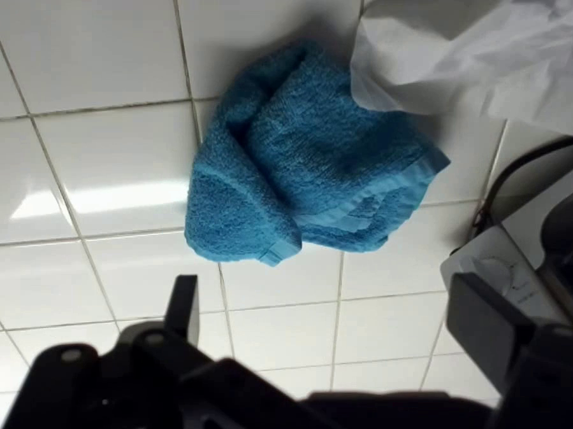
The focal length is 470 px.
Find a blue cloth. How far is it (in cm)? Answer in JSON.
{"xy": [317, 153], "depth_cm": 30.7}
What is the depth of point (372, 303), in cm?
46.7
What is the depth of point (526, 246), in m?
0.35
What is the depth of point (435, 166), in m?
0.31
